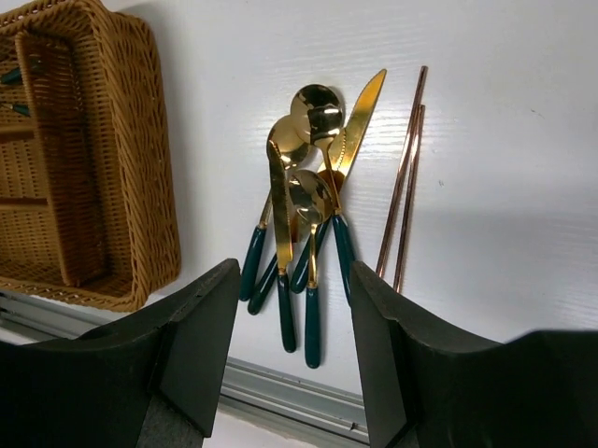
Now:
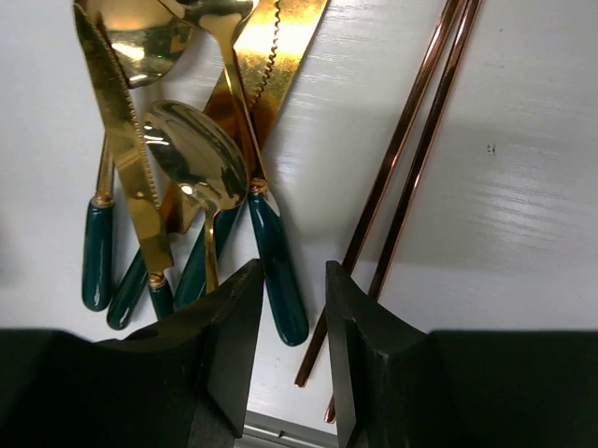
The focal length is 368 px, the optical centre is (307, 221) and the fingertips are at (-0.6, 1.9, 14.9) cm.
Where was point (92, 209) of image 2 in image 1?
[256, 230]
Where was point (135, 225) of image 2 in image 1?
[276, 237]
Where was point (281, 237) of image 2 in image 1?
[348, 238]
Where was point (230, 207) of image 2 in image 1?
[324, 220]
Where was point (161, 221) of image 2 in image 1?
[289, 234]
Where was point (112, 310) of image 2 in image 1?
[253, 298]
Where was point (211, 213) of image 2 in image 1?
[315, 224]
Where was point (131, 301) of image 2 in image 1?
[264, 292]
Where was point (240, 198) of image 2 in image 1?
[329, 216]
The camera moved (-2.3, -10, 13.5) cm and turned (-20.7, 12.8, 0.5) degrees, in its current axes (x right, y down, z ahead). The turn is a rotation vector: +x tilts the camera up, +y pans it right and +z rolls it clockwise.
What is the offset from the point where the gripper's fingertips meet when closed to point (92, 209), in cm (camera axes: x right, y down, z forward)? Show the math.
Same point in image 1: (256, 230)
Lens distortion: small
Corrected for the turn = (256, 230) rotated by (20.7, -12.8, -0.5) degrees = (161, 89)
Disparity in y = 89 − 209 = -120 px
Pixels from centre = 89 − 221 = -132 px
Depth = (focal length × move down − pixels from centre × move ahead) ÷ disparity = (368 × (-10) − (-132) × 13.5) ÷ (-120) = (-3680 − (-1782)) ÷ (-120) = -1898 ÷ (-120) = 15.8 cm
Right of the camera ≈ -9.4 cm
Down from the camera ≈ -0.5 cm
From the fingertips = (right, down, depth) − fingertips = (-9.4, -0.5, 15.8) − (-0.6, 1.9, 14.9) = (-8.8, -2.4, 0.9) cm
Between the fingers? no
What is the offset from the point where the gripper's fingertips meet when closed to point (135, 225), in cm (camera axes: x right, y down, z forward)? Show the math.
Same point in image 1: (276, 237)
Lens distortion: small
Corrected for the turn = (276, 237) rotated by (20.7, -12.8, -0.5) degrees = (185, 98)
Disparity in y = 98 − 225 = -127 px
Pixels from centre = 98 − 221 = -123 px
Depth = (focal length × move down − pixels from centre × move ahead) ÷ disparity = (368 × (-10) − (-123) × 13.5) ÷ (-127) = (-3680 − (-1660.5)) ÷ (-127) = -2019.5 ÷ (-127) = 15.9 cm
Right of the camera = (x − centre x) × depth ÷ focal length = (135 − 307) × 15.9 ÷ 368 = -7.4 cm
Down from the camera = (y − centre y) × depth ÷ focal length = (225 − 221) × 15.9 ÷ 368 = 0.2 cm
From the fingertips = (right, down, depth) − fingertips = (-7.4, 0.2, 15.9) − (-0.6, 1.9, 14.9) = (-6.8, -1.7, 1.0) cm
Between the fingers? no
